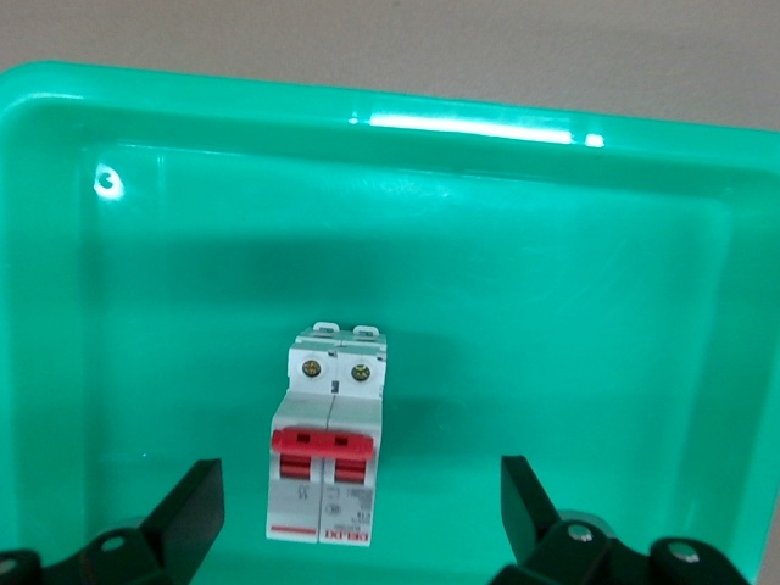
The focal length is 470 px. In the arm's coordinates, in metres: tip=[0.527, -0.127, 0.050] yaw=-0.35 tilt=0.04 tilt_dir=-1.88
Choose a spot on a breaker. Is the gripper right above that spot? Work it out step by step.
Breaker: at (324, 453)
Where the gripper would land: (361, 466)
Gap right in the image ≈ -0.011 m
Gap up in the image ≈ 0.013 m
Image right, in the arm's axes = (cos(yaw), sin(yaw)) = (cos(-0.35), sin(-0.35)) = (0.939, -0.343)
Image up, in the arm's axes = (-sin(yaw), cos(yaw)) = (0.343, 0.939)
Move = gap right × image right + gap up × image up = -0.011 × (0.939, -0.343) + 0.013 × (0.343, 0.939) = (-0.006, 0.016) m
Goal = tip + move = (0.527, -0.127) + (-0.006, 0.016) = (0.521, -0.111) m
Distance to move = √((-0.006)² + 0.016²) = 0.017 m
Lined up (within 0.02 m)? 0.017 < 0.02, so yes
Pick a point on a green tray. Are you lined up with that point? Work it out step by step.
Green tray: at (365, 96)
Where the gripper would land: (361, 466)
Gap right in the image ≈ 0.002 m
Gap up in the image ≈ 0.128 m
Image right, in the arm's axes = (cos(yaw), sin(yaw)) = (cos(-0.35), sin(-0.35)) = (0.939, -0.343)
Image up, in the arm's axes = (-sin(yaw), cos(yaw)) = (0.343, 0.939)
Move = gap right × image right + gap up × image up = 0.002 × (0.939, -0.343) + 0.128 × (0.343, 0.939) = (0.046, 0.120) m
Goal = tip + move = (0.527, -0.127) + (0.046, 0.120) = (0.573, -0.007) m
Distance to move = √(0.046² + 0.120²) = 0.129 m
Lined up (within 0.02 m)? 0.129 ≥ 0.02, so no
